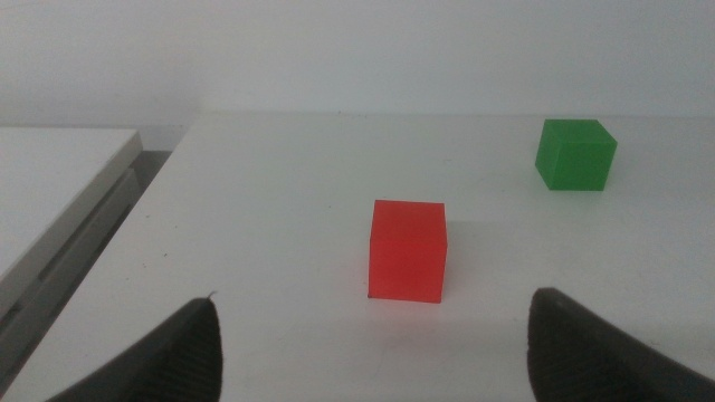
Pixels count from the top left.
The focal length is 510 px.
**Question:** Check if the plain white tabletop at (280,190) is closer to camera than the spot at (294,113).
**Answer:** Yes

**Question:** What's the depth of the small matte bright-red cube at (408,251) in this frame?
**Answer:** 329 mm

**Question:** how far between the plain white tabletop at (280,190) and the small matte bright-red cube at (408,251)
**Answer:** 187 mm

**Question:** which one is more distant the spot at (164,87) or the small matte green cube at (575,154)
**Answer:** The spot at (164,87)

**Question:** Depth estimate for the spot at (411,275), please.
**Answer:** 339 mm

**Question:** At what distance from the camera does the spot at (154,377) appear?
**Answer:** 85 mm

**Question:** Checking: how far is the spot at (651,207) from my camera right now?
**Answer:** 467 mm

